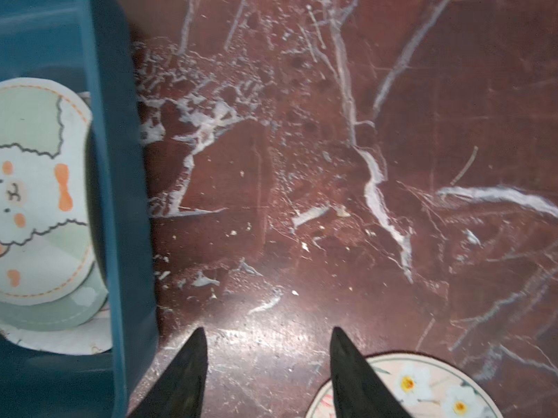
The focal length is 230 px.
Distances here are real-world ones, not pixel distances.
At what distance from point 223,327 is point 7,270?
0.19 m

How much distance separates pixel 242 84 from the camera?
20.5cm

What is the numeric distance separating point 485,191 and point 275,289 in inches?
7.52

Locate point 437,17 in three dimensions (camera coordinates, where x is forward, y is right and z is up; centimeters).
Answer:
(19.5, 12.8, 14.4)

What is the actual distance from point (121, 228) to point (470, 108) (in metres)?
0.28

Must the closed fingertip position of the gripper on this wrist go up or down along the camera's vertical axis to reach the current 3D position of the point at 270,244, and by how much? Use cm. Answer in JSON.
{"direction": "up", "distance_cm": 1.9}

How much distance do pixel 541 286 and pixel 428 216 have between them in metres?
0.10

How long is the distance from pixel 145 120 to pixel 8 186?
0.398ft

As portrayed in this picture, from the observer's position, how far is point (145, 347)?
0.595 feet

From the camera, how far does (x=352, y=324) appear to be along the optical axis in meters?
0.21

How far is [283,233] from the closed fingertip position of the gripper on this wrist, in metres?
0.12

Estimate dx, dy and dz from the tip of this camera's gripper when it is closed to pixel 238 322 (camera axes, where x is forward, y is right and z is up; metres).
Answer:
(0.122, -0.034, -0.049)

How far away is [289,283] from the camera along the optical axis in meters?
0.21

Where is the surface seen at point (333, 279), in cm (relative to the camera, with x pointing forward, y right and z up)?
(21.2, 4.8, -5.8)

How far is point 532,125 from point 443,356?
0.624ft

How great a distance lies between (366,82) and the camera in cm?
20.1

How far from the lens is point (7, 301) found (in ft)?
0.62

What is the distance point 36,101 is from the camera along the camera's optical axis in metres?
0.18

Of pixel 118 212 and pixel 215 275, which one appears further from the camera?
pixel 215 275

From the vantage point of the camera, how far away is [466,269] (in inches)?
8.12

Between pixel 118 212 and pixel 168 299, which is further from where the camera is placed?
pixel 168 299

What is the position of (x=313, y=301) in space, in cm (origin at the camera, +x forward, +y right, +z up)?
(21.4, 3.0, -7.7)

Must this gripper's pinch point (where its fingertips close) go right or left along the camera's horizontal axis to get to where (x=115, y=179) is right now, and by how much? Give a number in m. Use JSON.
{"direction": "left", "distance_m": 0.103}

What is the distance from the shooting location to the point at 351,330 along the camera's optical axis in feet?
0.70
